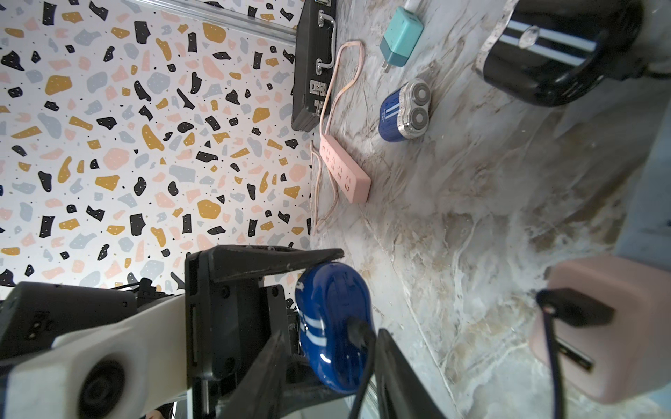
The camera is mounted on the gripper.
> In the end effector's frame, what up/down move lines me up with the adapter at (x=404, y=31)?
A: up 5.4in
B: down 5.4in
A: up 5.4in
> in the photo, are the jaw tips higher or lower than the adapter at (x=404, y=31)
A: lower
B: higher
A: lower
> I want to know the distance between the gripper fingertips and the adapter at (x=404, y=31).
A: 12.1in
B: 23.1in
A: 12.1in
